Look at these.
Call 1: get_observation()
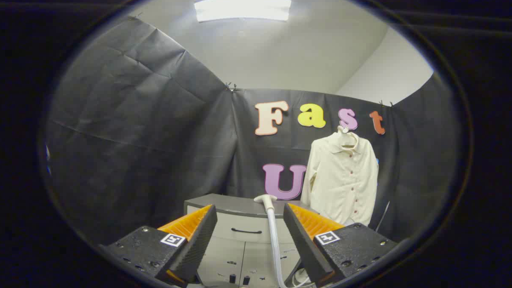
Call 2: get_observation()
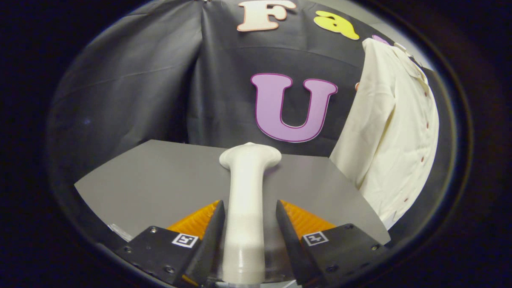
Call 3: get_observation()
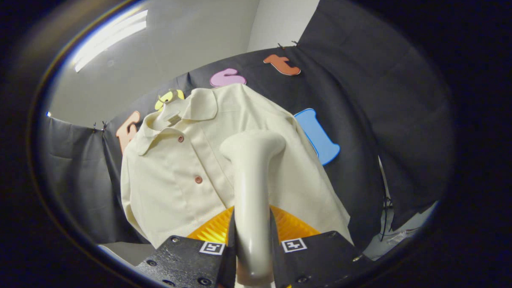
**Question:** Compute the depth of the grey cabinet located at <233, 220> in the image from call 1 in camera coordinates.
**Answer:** 0.414 m

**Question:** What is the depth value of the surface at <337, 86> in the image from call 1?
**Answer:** 2.401 m

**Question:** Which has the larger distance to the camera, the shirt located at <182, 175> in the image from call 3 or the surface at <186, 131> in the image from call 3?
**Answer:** the surface at <186, 131> in the image from call 3

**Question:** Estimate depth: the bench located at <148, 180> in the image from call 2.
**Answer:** 0.183 m

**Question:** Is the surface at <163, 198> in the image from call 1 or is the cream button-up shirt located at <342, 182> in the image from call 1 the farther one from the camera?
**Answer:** the cream button-up shirt located at <342, 182> in the image from call 1

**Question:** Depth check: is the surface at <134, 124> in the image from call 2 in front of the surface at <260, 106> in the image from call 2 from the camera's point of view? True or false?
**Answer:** true

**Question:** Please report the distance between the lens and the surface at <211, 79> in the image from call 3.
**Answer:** 0.716 m

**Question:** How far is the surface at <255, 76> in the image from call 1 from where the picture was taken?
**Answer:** 2.326 m

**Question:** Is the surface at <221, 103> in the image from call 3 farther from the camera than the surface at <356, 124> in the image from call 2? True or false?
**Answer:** true

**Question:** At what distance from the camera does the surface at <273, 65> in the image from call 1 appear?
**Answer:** 2.067 m

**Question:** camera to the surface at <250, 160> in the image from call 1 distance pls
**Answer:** 0.987 m

